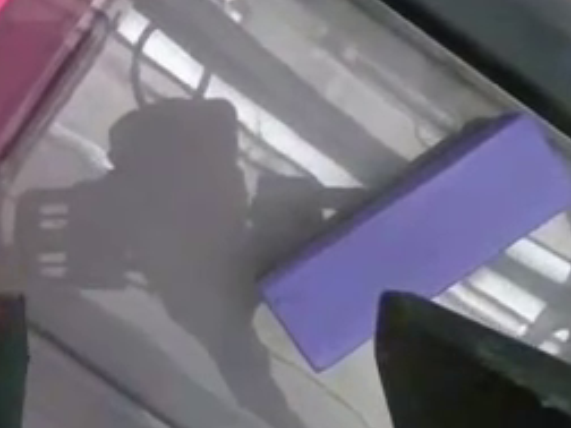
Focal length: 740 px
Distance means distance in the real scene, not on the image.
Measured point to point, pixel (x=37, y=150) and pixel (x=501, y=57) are 4.5 inches apart.
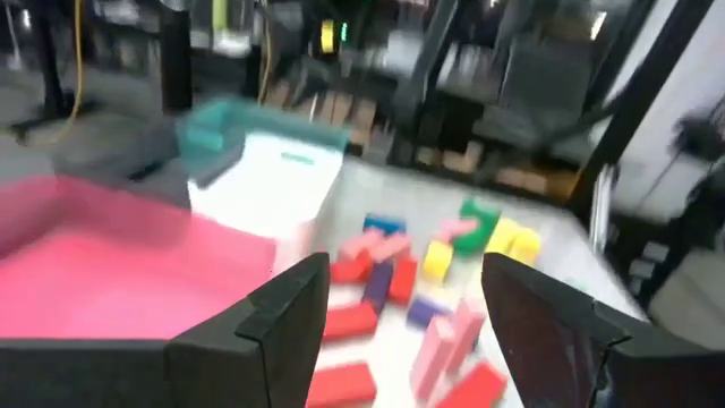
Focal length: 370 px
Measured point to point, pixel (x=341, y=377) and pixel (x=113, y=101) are 116.6 inches apart.
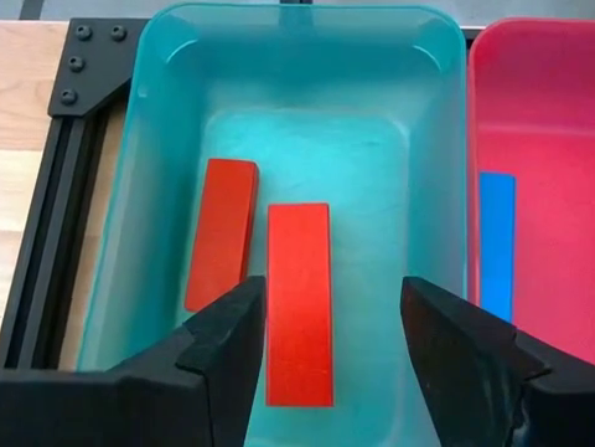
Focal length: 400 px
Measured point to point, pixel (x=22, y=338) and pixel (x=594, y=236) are 11.2 inches apart.
